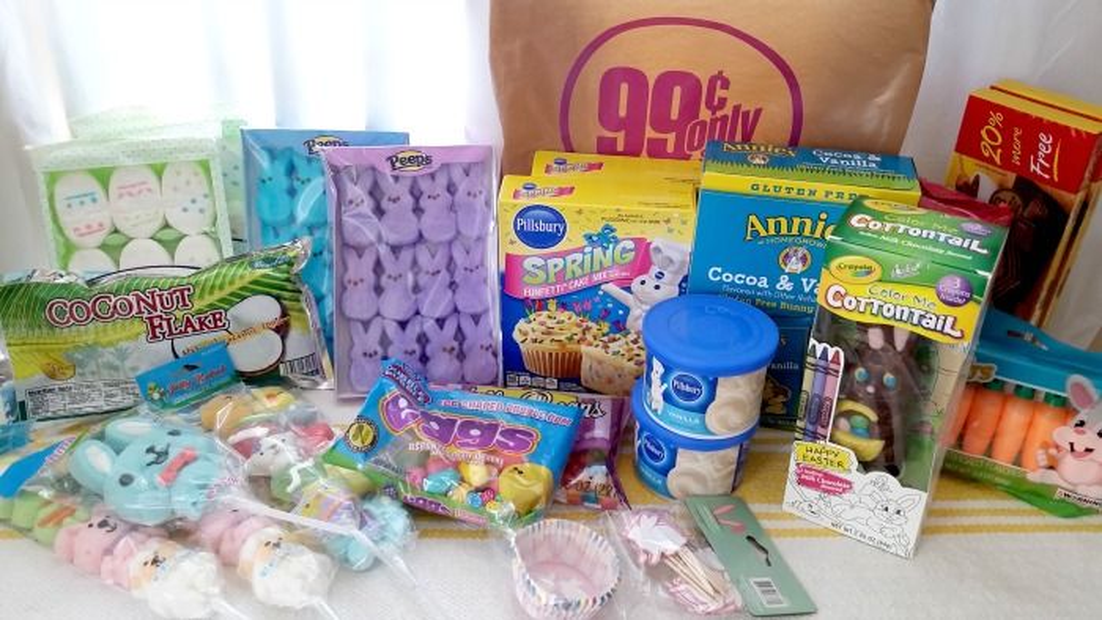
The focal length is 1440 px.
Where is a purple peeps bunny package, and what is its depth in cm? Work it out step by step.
Pixel: (413, 263)
Edge pixels: (406, 147), (428, 380)
Apparent size = √((428 - 406)² + (380 - 147)²) = 234 px
Physical size ≈ 16.9 cm
Depth = focal length × physical size / apparent size = 1440 × 16.9 / 234 = 104.0 cm
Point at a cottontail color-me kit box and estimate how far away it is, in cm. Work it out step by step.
Pixel: (888, 365)
Edge pixels: (850, 535), (926, 211)
Apparent size = √((926 - 850)² + (535 - 211)²) = 333 px
Physical size ≈ 20.9 cm
Depth = focal length × physical size / apparent size = 1440 × 20.9 / 333 = 90.4 cm
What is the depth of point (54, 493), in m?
0.943
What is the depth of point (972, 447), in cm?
98.4
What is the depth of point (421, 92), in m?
1.099
